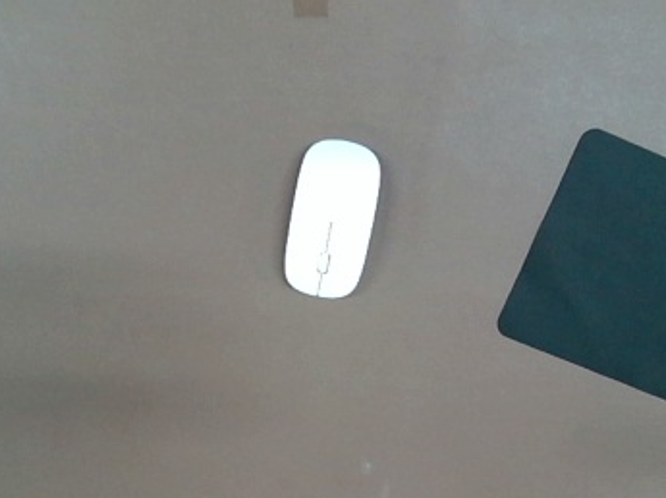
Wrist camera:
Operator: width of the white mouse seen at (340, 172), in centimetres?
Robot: 5.7
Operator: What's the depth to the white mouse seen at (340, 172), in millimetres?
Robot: 524
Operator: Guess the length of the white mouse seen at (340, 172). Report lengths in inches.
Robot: 4.4
